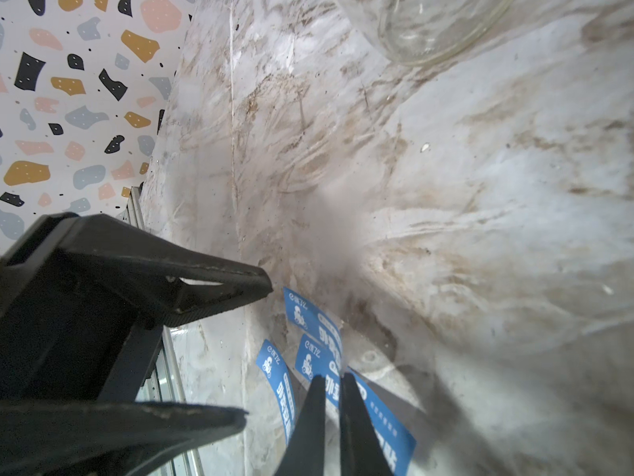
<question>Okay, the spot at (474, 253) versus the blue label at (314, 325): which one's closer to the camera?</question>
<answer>The spot at (474, 253)</answer>
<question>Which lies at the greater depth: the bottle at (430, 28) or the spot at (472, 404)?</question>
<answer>The bottle at (430, 28)</answer>
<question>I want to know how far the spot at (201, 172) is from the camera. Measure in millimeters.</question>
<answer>Around 310 mm</answer>
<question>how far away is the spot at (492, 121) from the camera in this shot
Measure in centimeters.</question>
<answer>Around 9.7 cm</answer>
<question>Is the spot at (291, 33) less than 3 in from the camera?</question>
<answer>Nope</answer>
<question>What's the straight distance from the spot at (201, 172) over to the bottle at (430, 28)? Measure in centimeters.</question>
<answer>Around 26.4 cm</answer>
